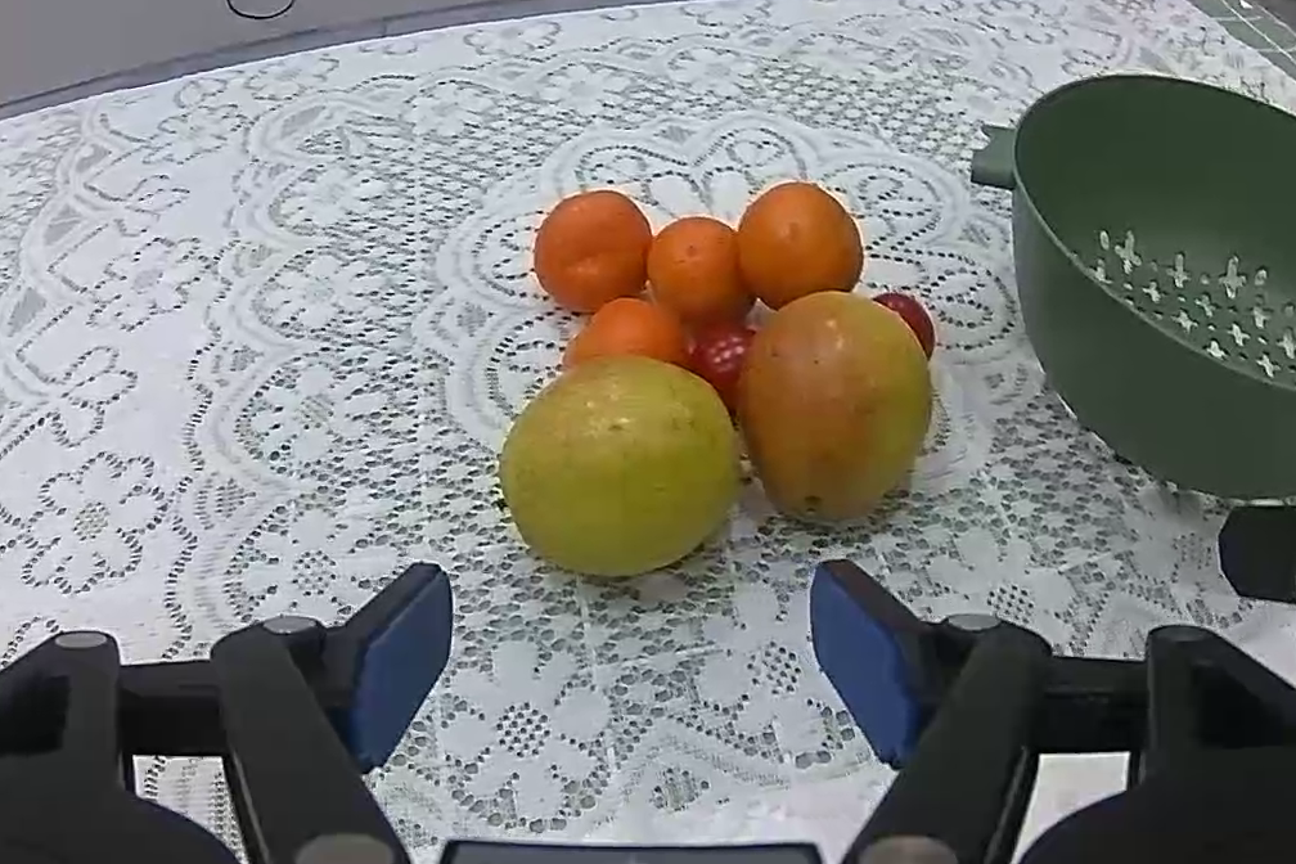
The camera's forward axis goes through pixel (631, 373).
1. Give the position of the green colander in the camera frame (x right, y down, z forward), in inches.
(10.8, -0.9, 14.4)
